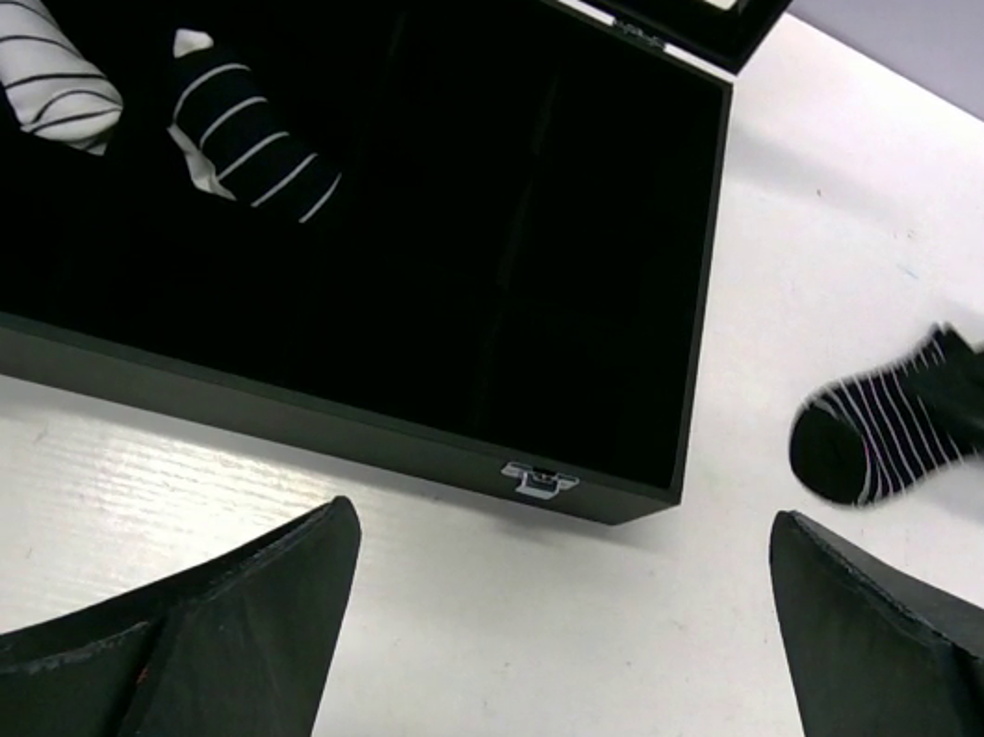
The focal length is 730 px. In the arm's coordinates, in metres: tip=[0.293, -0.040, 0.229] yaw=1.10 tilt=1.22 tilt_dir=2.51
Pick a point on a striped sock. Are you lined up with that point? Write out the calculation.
Striped sock: at (242, 155)
Where the gripper would land if lowered vertically: (402, 601)
Gap right in the image: about -0.093 m
Gap up in the image: about 0.183 m
Image right, in the arm's axes = (cos(yaw), sin(yaw)) = (cos(1.10), sin(1.10)) = (0.454, 0.891)
Image up, in the arm's axes = (-sin(yaw), cos(yaw)) = (-0.891, 0.454)
Move = gap right * image right + gap up * image up = -0.093 * (0.454, 0.891) + 0.183 * (-0.891, 0.454) = (-0.205, 0.000) m
Target = tip + move = (0.293, -0.040) + (-0.205, 0.000) = (0.088, -0.040) m
Distance to move = sqrt((-0.205)^2 + 0.000^2) = 0.205 m
Lined up (within 0.02 m)? 0.205 >= 0.02, so no
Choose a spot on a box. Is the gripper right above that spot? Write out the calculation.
Box: at (489, 331)
Where the gripper would land if lowered vertically: (402, 601)
Gap right in the image: about 0.029 m
Gap up in the image: about 0.135 m
Image right, in the arm's axes = (cos(yaw), sin(yaw)) = (cos(1.10), sin(1.10)) = (0.454, 0.891)
Image up, in the arm's axes = (-sin(yaw), cos(yaw)) = (-0.891, 0.454)
Move = gap right * image right + gap up * image up = 0.029 * (0.454, 0.891) + 0.135 * (-0.891, 0.454) = (-0.107, 0.087) m
Target = tip + move = (0.293, -0.040) + (-0.107, 0.087) = (0.186, 0.047) m
Distance to move = sqrt((-0.107)^2 + 0.087^2) = 0.138 m
Lined up (within 0.02 m)? 0.138 >= 0.02, so no
